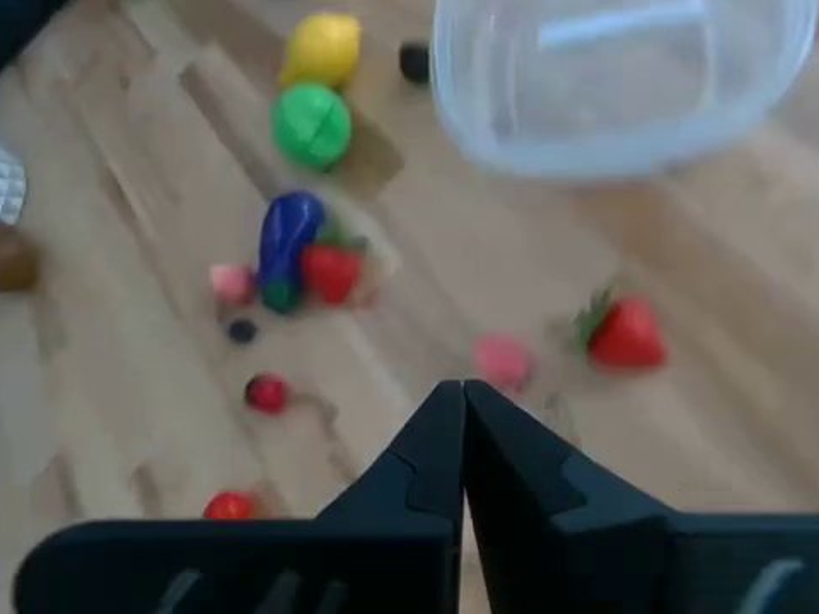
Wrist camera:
side offset from the gripper to the red toy strawberry at [618, 326]:
Right by 7.6 cm
the small red strawberry at [265, 389] L-R distance from jaws:
Left by 9.5 cm
forward reach from the jaw tips to the red toy strawberry at [618, 326]:
12.3 cm
approach-axis distance from the fingertips to the small red strawberry at [265, 389]:
18.2 cm
